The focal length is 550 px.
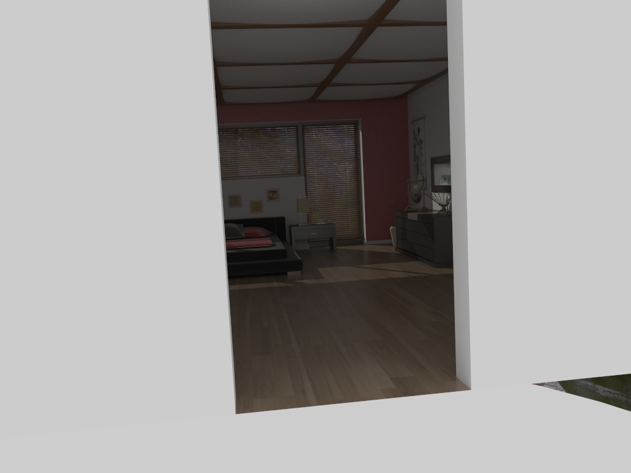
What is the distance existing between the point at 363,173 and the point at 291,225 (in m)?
1.53

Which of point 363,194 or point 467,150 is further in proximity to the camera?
point 363,194

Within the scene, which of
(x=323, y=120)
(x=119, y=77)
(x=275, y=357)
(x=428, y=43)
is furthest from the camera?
(x=323, y=120)

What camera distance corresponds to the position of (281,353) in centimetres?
357

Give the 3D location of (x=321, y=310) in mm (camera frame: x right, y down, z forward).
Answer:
(56, 637, 4691)

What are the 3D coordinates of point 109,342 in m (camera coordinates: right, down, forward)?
(-0.96, 0.49, 2.55)

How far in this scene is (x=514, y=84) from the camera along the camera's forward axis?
2684 millimetres

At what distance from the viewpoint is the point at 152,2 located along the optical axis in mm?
2433

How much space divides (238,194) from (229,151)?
0.80 m

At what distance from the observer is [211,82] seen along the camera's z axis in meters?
2.50

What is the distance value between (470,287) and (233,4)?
2.49 metres

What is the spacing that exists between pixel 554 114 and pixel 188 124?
1788 mm

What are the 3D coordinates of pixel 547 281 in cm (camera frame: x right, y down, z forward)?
(119, 23, 281)

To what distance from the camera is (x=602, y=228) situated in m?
2.82

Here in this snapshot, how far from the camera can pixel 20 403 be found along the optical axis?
8.27ft

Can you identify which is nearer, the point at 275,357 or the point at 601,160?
the point at 601,160

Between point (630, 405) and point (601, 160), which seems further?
point (630, 405)

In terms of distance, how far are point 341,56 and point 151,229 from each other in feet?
12.4

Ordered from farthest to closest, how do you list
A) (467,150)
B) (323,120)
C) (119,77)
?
1. (323,120)
2. (467,150)
3. (119,77)

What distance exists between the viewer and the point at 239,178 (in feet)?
29.6

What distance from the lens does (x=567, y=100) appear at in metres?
2.73

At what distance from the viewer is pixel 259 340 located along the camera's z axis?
3.90 m

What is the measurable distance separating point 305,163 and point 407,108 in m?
1.92
